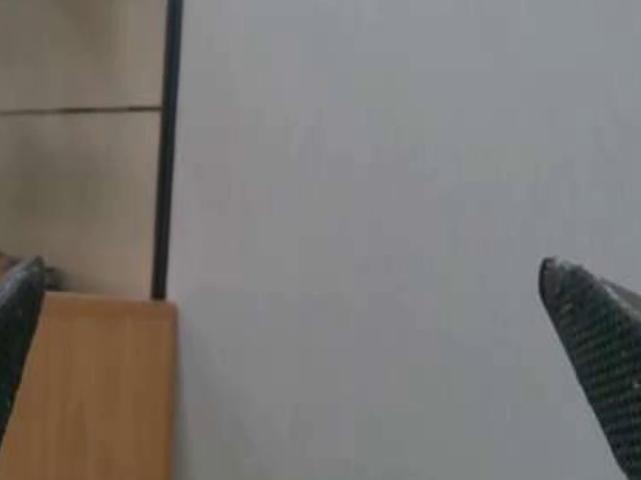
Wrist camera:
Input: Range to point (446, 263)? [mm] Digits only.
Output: 555
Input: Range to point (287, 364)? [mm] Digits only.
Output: 590
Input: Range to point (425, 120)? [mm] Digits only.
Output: 565
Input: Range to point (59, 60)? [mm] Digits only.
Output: 677
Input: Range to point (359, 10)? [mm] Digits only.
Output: 584
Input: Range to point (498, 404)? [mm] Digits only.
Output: 541
